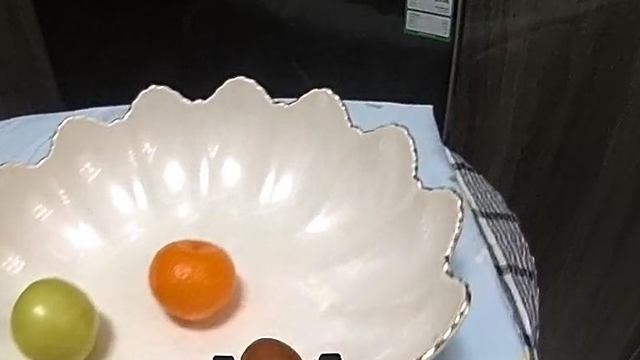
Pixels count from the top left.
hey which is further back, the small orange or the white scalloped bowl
the white scalloped bowl

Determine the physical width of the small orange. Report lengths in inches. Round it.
2 in

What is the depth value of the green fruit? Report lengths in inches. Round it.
9 in

